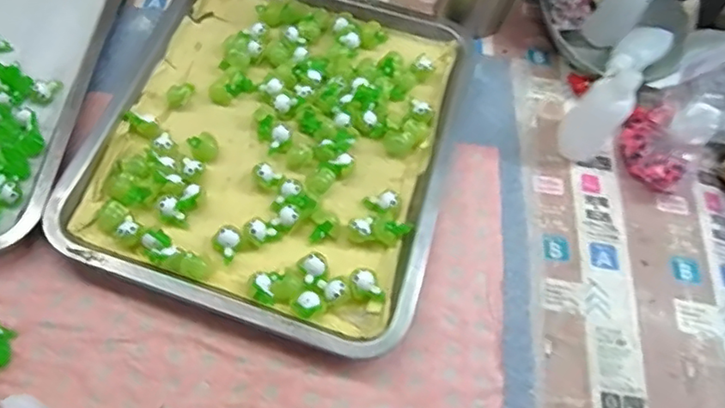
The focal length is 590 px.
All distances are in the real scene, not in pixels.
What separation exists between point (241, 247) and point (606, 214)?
0.918 feet

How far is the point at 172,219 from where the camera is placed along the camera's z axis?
40.7 centimetres

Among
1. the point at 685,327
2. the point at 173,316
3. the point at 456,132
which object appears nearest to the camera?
the point at 173,316

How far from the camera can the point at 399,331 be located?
15.24 inches

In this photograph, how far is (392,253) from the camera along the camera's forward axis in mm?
428

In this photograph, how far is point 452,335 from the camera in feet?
1.356

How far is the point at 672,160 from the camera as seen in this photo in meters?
0.486

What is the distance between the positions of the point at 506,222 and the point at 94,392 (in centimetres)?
31.4

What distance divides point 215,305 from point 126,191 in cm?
11.0

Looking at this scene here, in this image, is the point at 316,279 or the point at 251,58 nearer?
the point at 316,279

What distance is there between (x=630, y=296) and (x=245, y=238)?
277 mm

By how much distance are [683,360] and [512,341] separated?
0.115 meters

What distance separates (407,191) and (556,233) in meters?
0.114

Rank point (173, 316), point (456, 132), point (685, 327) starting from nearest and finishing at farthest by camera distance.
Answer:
1. point (173, 316)
2. point (685, 327)
3. point (456, 132)

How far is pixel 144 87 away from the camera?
45.7 cm

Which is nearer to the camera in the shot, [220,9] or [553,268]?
[553,268]

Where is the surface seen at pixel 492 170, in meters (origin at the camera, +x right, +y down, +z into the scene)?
(0.099, -0.026, 0.486)

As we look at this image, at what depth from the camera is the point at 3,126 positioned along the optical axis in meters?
0.421

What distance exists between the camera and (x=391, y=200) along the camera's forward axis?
436 mm

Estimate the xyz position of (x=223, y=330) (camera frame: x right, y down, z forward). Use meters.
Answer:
(-0.094, 0.085, 0.383)

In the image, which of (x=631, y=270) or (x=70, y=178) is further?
(x=631, y=270)

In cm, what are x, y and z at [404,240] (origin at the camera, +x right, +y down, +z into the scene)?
(2.7, 2.6, 43.0)

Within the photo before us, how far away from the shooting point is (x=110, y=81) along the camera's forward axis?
473 mm
